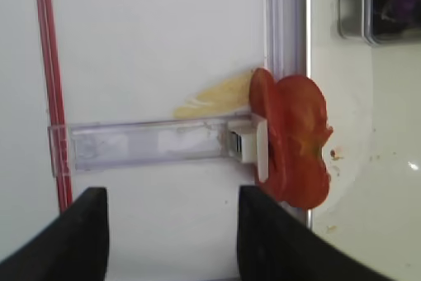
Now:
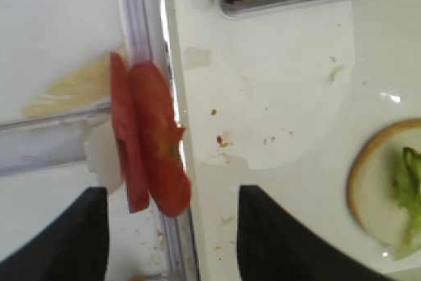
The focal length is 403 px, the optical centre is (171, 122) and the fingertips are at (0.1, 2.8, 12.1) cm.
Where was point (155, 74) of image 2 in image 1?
[309, 84]
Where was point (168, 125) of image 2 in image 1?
[315, 128]
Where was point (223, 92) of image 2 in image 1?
[339, 112]
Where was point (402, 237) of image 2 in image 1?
out of view
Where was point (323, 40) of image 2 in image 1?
out of view
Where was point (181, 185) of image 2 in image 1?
[322, 181]
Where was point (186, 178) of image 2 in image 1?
[327, 175]
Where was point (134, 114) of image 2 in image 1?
[283, 117]
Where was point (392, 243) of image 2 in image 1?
out of view
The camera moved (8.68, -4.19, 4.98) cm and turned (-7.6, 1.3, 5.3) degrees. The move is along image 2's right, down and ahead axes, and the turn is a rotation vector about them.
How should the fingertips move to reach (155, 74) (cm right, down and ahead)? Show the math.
Match in image 1: (309, 84)
Lens distortion: small
Without the rotation = (309, 84) rotated by (7.6, -1.3, -5.3) degrees = (295, 17)
Disparity in x = 295 − 155 = 140 px
Pixels from centre = 295 − 171 = 124 px
Depth = (focal length × move right − pixels from centre × move ahead) ÷ disparity = (403 × 8.68 − 124 × 4.98) ÷ 140 = (3498.04 − 617.52) ÷ 140 = 2880.52 ÷ 140 = 20.6 cm
Right of the camera = (x − centre x) × depth ÷ focal length = (155 − 171) × 20.6 ÷ 403 = -0.8 cm
Down from the camera = (y − centre y) × depth ÷ focal length = (74 − 122) × 20.6 ÷ 403 = -2.5 cm
Offset = (right, down, depth) − fingertips = (-0.8, -2.5, 20.6) − (0.1, 2.8, 12.1) = (-0.9, -5.3, 8.5) cm
Between the fingers? no
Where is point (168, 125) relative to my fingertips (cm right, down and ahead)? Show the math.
Match in image 1: (315, 128)
Lens distortion: small
Without the rotation = (315, 128) rotated by (7.6, -1.3, -5.3) degrees = (303, 62)
Disparity in x = 303 − 168 = 135 px
Pixels from centre = 303 − 171 = 132 px
Depth = (focal length × move right − pixels from centre × move ahead) ÷ disparity = (403 × 8.68 − 132 × 4.98) ÷ 135 = (3498.04 − 657.36) ÷ 135 = 2840.68 ÷ 135 = 21.0 cm
Right of the camera = (x − centre x) × depth ÷ focal length = (168 − 171) × 21.0 ÷ 403 = -0.2 cm
Down from the camera = (y − centre y) × depth ÷ focal length = (125 − 122) × 21.0 ÷ 403 = 0.2 cm
Offset = (right, down, depth) − fingertips = (-0.2, 0.2, 21.0) − (0.1, 2.8, 12.1) = (-0.3, -2.6, 8.9) cm
Between the fingers? no
